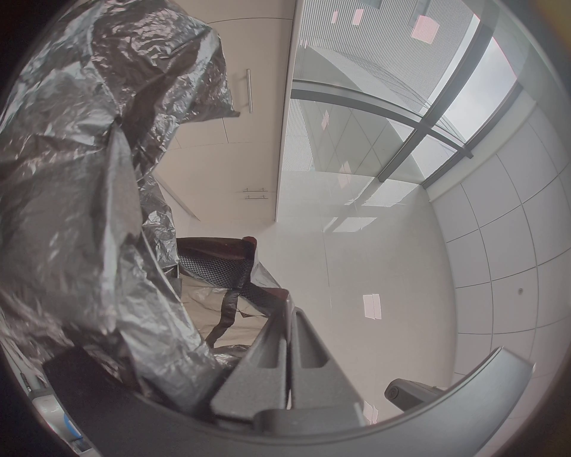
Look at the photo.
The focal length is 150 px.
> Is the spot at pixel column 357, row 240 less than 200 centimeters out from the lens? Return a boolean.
true
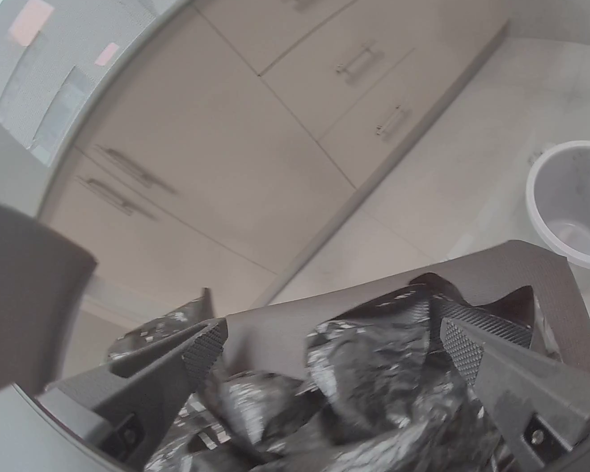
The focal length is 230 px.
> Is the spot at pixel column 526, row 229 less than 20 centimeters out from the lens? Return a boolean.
false
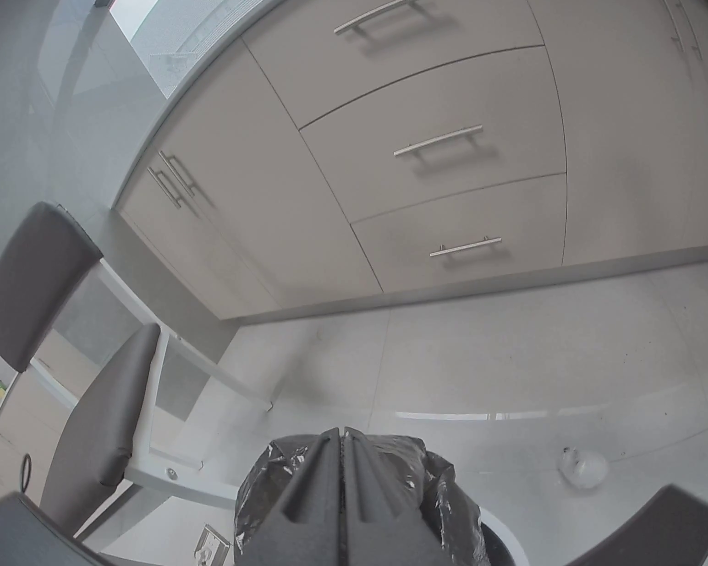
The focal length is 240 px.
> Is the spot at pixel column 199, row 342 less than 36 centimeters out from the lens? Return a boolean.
false
